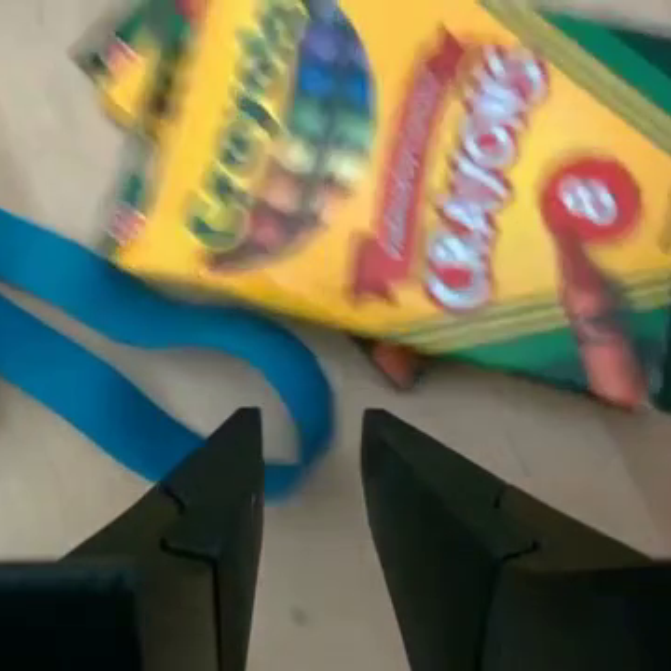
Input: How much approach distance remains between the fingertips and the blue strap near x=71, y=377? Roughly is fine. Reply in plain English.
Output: The approach-axis offset between the TCP and the blue strap near x=71, y=377 is 3 centimetres.
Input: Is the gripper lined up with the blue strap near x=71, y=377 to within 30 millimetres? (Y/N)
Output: N.
